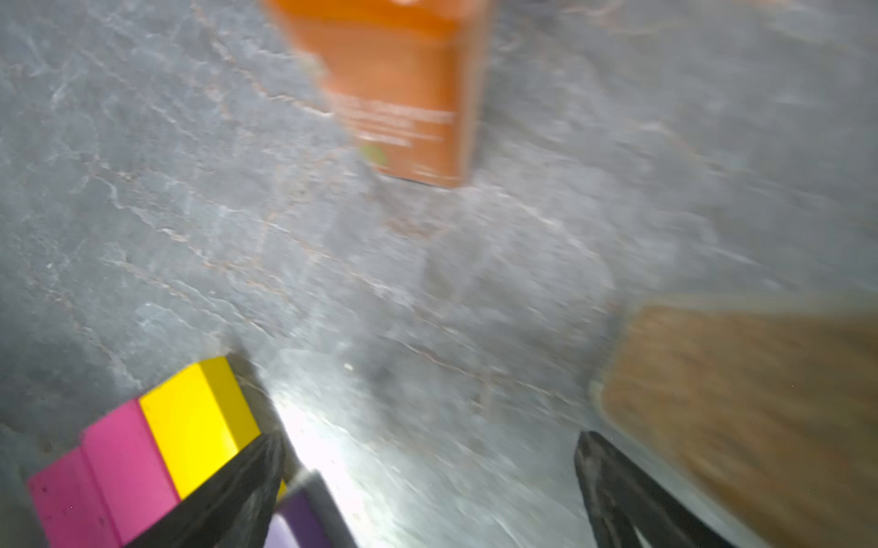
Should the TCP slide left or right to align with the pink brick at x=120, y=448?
Left.
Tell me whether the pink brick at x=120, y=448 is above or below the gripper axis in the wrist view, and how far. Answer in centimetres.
2.5cm down.
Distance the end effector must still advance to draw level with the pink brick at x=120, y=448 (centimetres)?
1.7cm.
